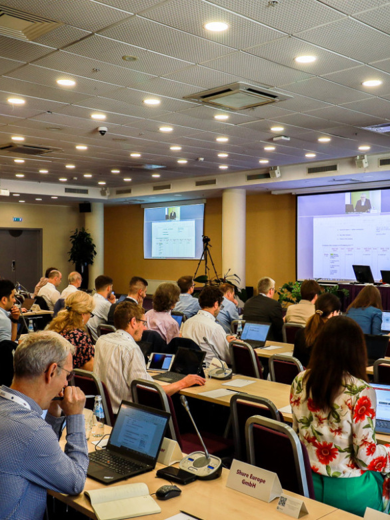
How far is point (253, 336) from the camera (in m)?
5.805
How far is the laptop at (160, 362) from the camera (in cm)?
442.2
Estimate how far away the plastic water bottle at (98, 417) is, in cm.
288.3
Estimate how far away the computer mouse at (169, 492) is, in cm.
216.8
